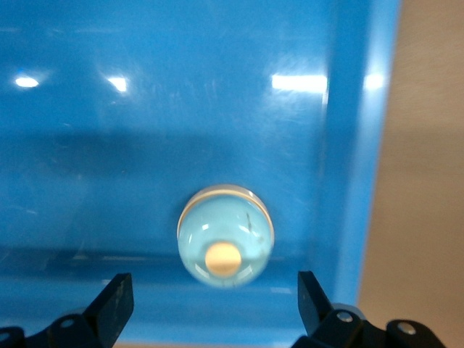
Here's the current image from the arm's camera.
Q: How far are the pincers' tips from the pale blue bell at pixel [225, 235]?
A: 26 mm
